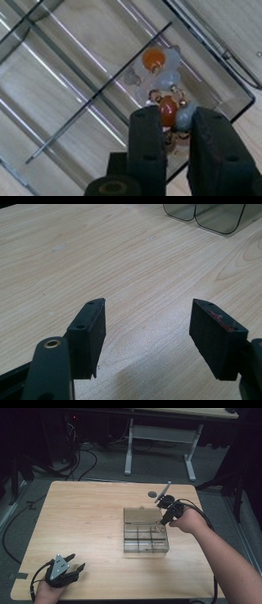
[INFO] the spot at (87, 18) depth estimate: 8.7 inches
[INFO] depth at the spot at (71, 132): 8.9 inches
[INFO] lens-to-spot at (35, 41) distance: 8.8 inches
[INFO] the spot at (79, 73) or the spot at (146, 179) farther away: the spot at (79, 73)
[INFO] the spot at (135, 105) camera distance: 8.8 inches
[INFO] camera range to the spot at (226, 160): 3.0 inches
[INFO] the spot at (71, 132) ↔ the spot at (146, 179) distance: 6.1 inches
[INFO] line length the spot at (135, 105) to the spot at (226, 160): 5.8 inches
